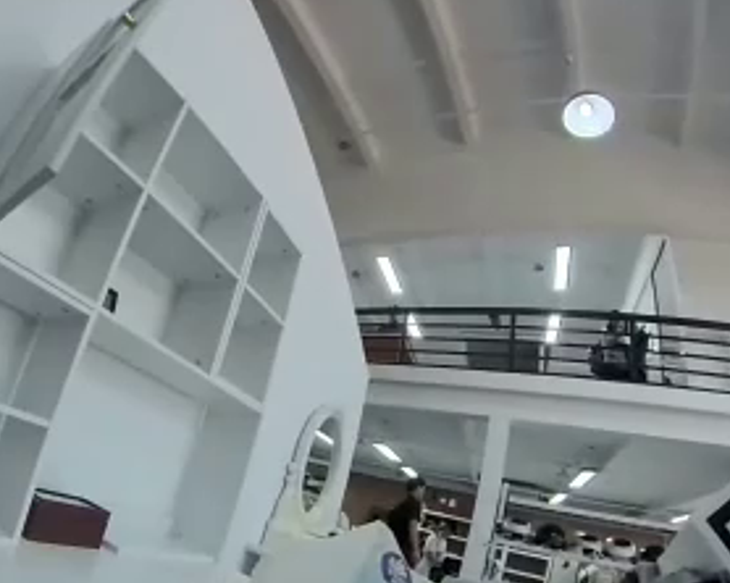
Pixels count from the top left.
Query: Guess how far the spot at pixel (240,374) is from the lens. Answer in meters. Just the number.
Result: 1.32
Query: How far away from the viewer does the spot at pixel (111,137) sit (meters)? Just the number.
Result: 1.00
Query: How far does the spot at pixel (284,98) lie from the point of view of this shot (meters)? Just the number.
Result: 1.96
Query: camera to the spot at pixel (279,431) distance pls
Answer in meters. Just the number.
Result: 1.81
